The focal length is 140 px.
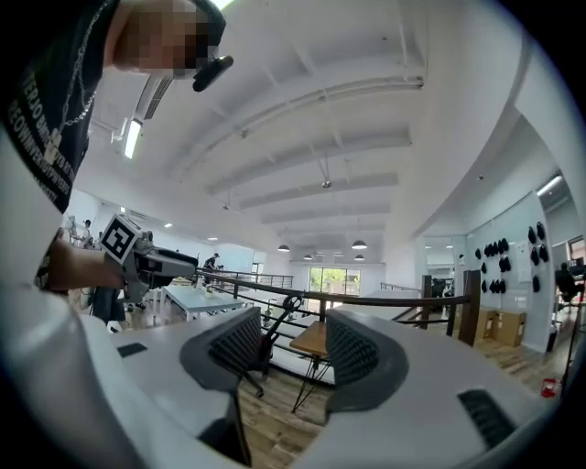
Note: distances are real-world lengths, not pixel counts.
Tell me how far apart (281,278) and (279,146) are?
522.6cm

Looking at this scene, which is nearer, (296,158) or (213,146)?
(213,146)

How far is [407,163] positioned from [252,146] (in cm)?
328.7

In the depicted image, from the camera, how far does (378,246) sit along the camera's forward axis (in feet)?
20.67

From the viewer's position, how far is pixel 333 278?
6454mm

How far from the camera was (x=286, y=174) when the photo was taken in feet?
11.37

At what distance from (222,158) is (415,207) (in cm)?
432.7

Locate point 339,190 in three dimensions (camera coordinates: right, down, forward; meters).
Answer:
(1.357, -1.417, 3.793)

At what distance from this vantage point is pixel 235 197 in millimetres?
4865

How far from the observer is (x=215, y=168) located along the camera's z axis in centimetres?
312.1

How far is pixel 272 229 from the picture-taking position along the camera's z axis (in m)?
6.62

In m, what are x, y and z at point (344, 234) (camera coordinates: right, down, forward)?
(2.435, -0.265, 6.234)

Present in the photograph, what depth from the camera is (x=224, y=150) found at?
101.07 inches

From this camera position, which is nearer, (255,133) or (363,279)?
(255,133)

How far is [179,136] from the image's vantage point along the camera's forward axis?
1937 millimetres

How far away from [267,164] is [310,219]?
9.657ft

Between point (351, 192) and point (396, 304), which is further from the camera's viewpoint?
point (351, 192)
